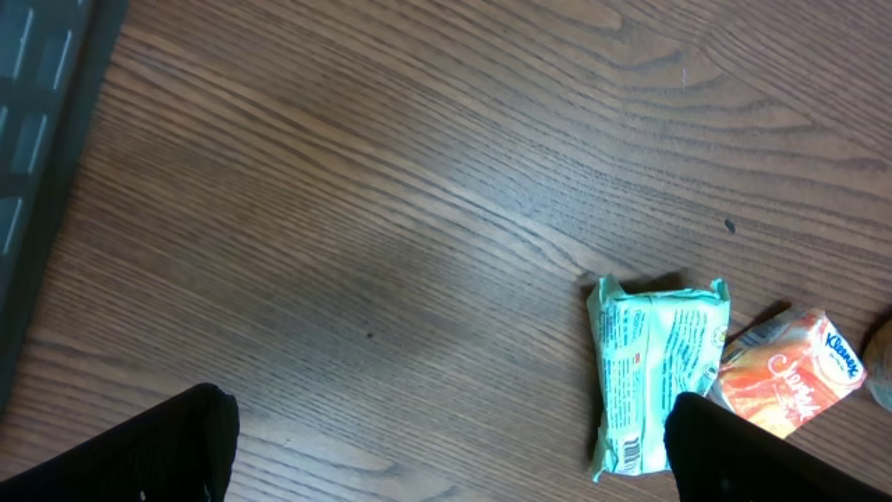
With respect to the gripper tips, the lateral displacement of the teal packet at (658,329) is 11.2 cm right.
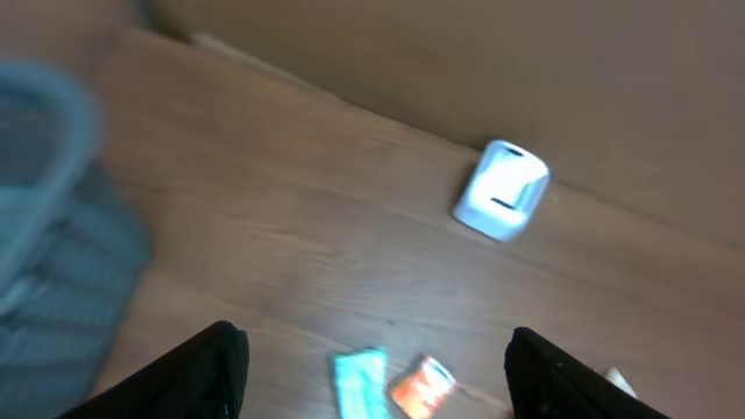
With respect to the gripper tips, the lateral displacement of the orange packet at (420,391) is 5.9 cm right.
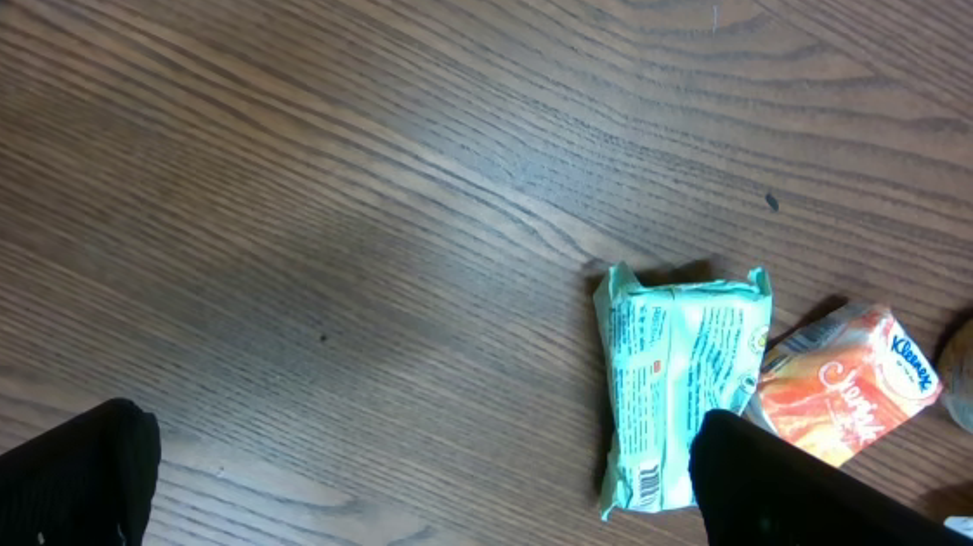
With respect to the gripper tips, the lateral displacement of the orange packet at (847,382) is 19.1 cm right.
